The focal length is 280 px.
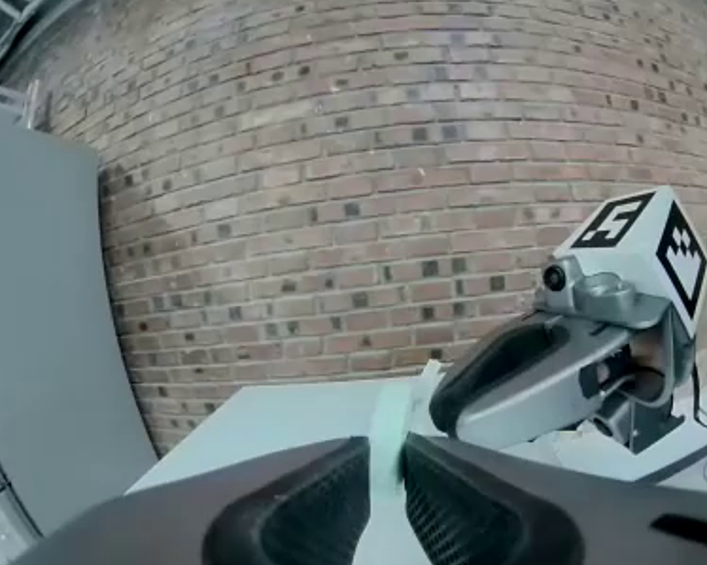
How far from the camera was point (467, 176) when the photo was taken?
68.9 centimetres

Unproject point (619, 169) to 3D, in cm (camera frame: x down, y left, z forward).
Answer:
(-35.6, -78.5, 62.3)

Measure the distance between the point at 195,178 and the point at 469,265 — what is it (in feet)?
2.671

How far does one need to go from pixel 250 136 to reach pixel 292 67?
234 mm

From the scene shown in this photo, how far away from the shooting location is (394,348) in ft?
2.494

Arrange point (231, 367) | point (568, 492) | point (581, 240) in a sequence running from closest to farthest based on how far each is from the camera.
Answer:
point (568, 492)
point (581, 240)
point (231, 367)

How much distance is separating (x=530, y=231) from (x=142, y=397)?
137.9 centimetres

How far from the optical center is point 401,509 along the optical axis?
0.268 metres

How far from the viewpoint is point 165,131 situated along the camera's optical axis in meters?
0.772

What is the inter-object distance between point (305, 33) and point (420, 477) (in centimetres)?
101.8

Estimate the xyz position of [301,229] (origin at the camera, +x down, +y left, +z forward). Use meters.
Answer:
(-0.140, 0.138, 0.754)

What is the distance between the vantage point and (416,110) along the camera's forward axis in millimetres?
685

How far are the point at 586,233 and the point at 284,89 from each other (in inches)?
32.82

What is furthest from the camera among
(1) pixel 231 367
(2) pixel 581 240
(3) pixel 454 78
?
(1) pixel 231 367

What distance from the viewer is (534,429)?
0.372 ft

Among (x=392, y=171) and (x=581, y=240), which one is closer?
(x=581, y=240)

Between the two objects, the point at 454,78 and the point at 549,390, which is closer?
the point at 549,390

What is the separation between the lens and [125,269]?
0.836 meters

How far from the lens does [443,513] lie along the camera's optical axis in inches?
2.90

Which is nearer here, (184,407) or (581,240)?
(581,240)

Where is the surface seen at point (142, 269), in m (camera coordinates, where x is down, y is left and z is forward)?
(-0.048, 0.680, 0.827)

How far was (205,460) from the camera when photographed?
1.299 feet

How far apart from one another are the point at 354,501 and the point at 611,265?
18.0cm
